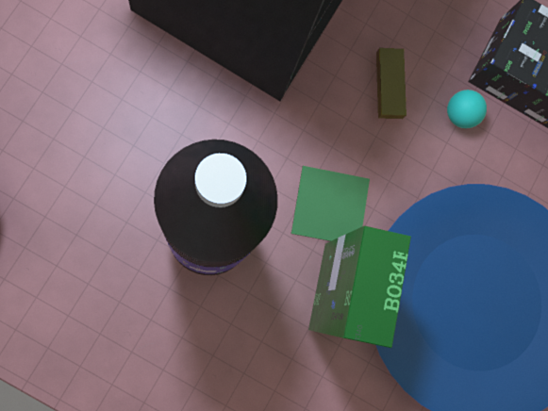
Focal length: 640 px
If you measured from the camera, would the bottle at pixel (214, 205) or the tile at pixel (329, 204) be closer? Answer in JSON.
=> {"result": "bottle"}
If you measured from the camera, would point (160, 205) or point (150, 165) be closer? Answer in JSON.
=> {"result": "point (160, 205)"}
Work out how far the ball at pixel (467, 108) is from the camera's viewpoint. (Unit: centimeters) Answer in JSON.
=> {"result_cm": 69.9}
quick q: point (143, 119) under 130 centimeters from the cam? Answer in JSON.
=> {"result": true}
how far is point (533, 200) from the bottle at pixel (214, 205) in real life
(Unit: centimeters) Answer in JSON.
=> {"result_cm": 46.1}
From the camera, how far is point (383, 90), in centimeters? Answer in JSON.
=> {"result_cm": 71.8}
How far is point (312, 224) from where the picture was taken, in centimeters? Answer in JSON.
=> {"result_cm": 69.7}
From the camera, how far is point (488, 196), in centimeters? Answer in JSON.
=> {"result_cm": 71.2}
